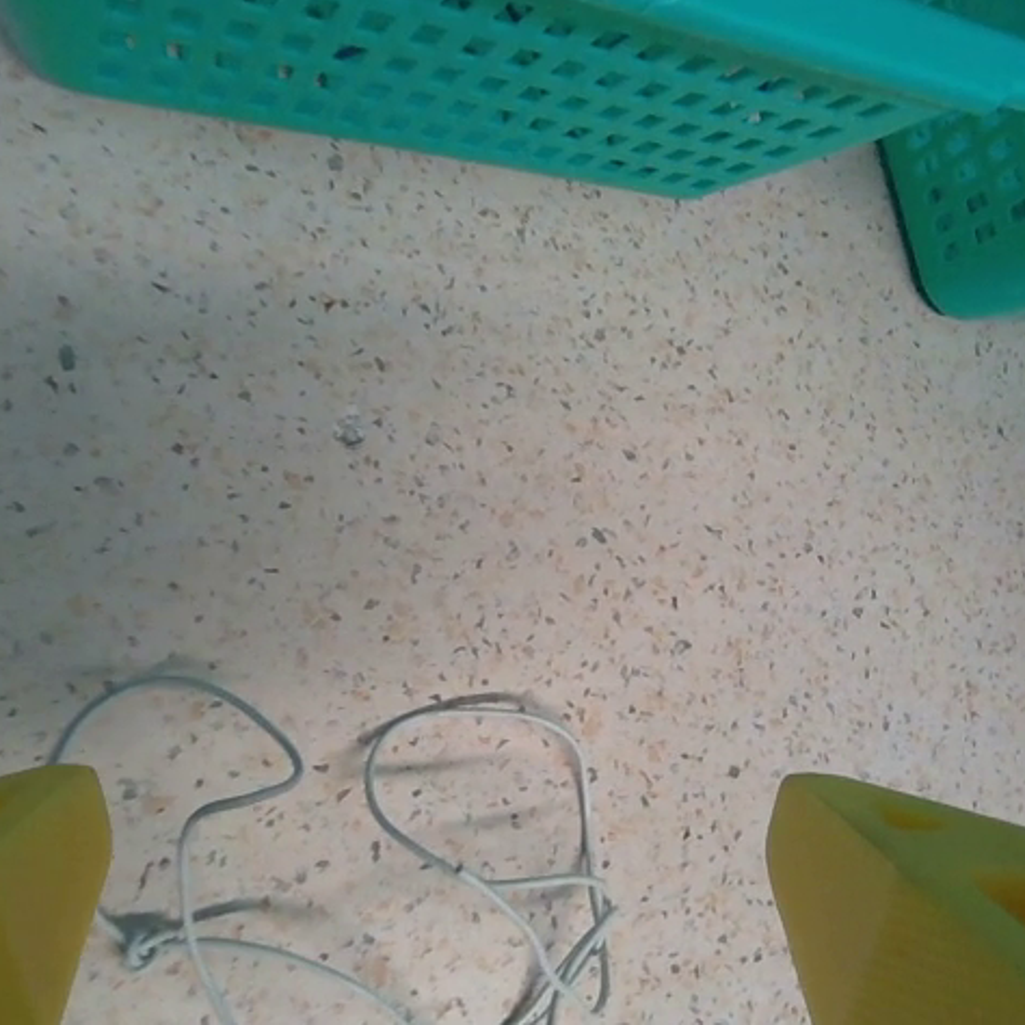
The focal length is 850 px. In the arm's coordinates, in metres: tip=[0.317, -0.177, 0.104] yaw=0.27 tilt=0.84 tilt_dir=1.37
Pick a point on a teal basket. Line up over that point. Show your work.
Teal basket: pixel (649, 89)
Spot straight below the gripper: (240, 770)
Gap right in the image ≈ 0.065 m
Gap up in the image ≈ 0.143 m
Image right, in the arm's axes = (cos(yaw), sin(yaw)) = (cos(0.27), sin(0.27)) = (0.964, 0.267)
Image up, in the arm's axes = (-sin(yaw), cos(yaw)) = (-0.267, 0.964)
Move = gap right × image right + gap up × image up = 0.065 × (0.964, 0.267) + 0.143 × (-0.267, 0.964) = (0.024, 0.155) m
New position = tip + move = (0.317, -0.177) + (0.024, 0.155) = (0.341, -0.022) m
Distance to move = √(0.024² + 0.155²) = 0.157 m
Lined up to begin with (within 0.02 m)? 0.157 ≥ 0.02, so no
